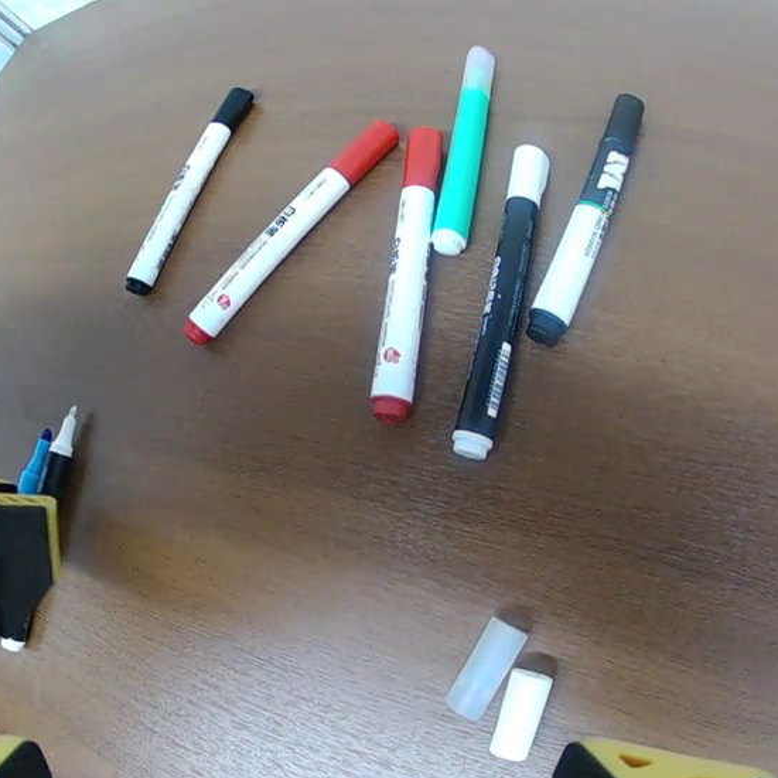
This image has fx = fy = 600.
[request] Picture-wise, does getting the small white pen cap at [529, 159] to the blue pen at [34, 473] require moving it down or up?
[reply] down
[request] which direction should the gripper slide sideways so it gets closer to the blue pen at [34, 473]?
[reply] left
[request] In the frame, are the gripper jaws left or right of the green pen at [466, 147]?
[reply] left
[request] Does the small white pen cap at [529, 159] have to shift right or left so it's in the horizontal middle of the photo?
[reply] left
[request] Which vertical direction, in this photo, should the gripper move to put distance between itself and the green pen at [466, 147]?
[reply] down
